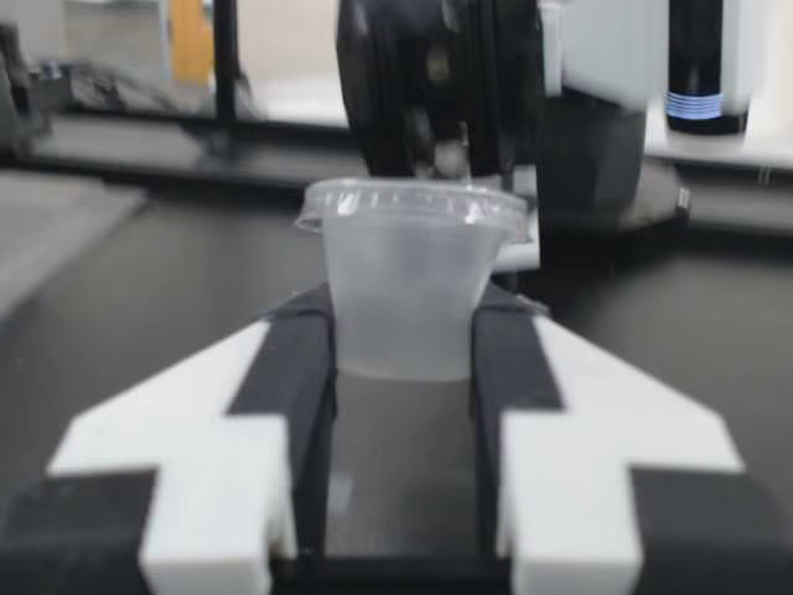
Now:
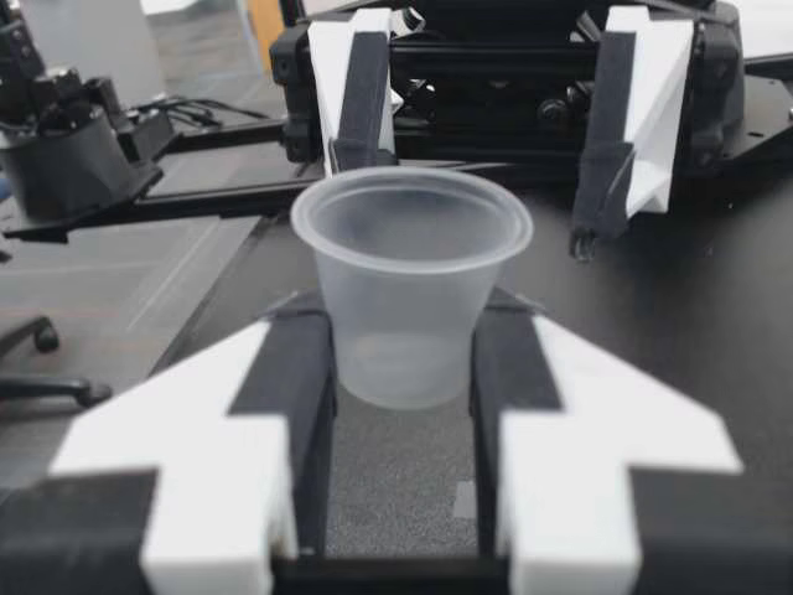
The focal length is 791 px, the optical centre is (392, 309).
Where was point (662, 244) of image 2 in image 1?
[550, 295]
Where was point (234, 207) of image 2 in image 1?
[125, 183]
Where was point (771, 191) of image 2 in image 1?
[654, 267]
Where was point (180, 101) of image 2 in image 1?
[86, 68]
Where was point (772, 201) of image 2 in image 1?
[654, 276]
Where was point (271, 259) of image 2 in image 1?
[156, 240]
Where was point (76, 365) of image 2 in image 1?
out of view
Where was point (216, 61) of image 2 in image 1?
[124, 58]
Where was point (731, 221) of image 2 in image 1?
[616, 286]
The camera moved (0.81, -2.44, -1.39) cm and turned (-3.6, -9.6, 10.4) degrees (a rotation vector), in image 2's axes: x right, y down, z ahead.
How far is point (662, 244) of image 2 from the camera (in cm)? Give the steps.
In image 1: (550, 295)
Lens distortion: small
Without the rotation = (550, 295) rotated by (3.6, 9.6, -10.4) degrees = (684, 201)
Parallax in y = 201 - 244 = -43 px
Pixels from centre = 201 - 309 = -108 px
Depth = (focal length * move down - pixels from centre * move ahead) / parallax = (791 * (-2.44) - (-108) * (-1.39)) / (-43) = (-1930.04 - 150.12) / (-43) = -2080.16 / (-43) = 48.4 cm
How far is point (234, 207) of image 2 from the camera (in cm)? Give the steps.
In image 1: (125, 183)
Lens distortion: small
Without the rotation = (125, 183) rotated by (3.6, 9.6, -10.4) degrees = (242, 175)
Parallax in y = 175 - 207 = -32 px
Pixels from centre = 175 - 309 = -134 px
Depth = (focal length * move down - pixels from centre * move ahead) / parallax = (791 * (-2.44) - (-134) * (-1.39)) / (-32) = (-1930.04 - 186.26) / (-32) = -2116.3 / (-32) = 66.1 cm
